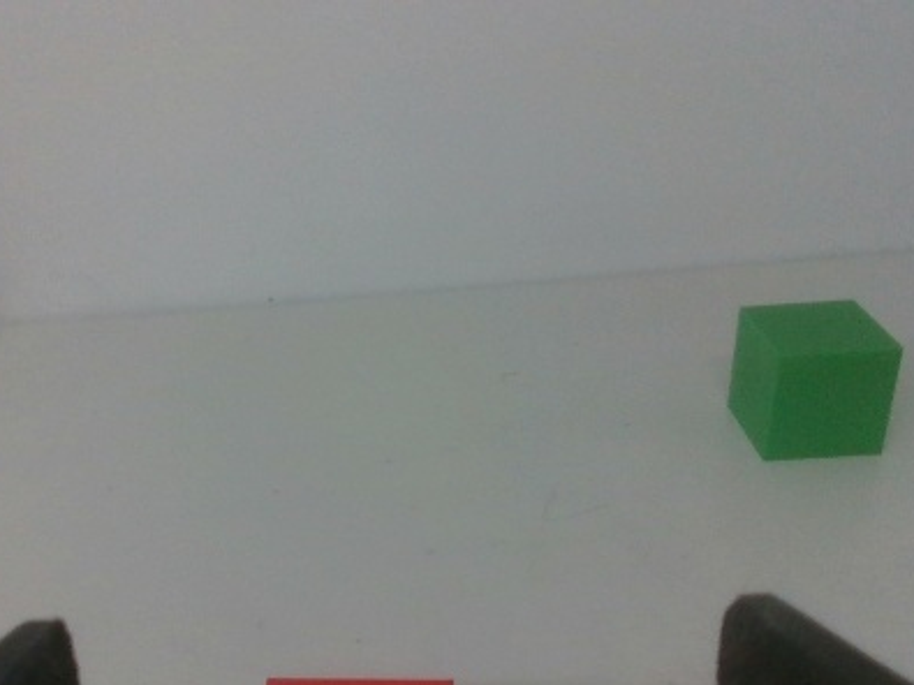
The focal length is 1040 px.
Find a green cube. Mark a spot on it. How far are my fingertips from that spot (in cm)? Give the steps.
Where the fingertips would meet: at (419, 673), depth ≈ 11.9 cm
Green cube: at (815, 373), depth ≈ 43.4 cm
Forward = object depth - fingertip depth = 43.4 - 11.9 = 31.5 cm
Right of the fingertips ≈ 17.3 cm
Down from the fingertips ≈ -4.9 cm
Straight-line distance = sqrt(forward^2 + right^2 + down^2) = sqrt(31.5^2 + 17.3^2 + (-4.9)^2) = 36.3 cm
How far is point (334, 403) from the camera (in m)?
0.54
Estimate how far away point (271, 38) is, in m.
0.57
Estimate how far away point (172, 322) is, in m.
0.65
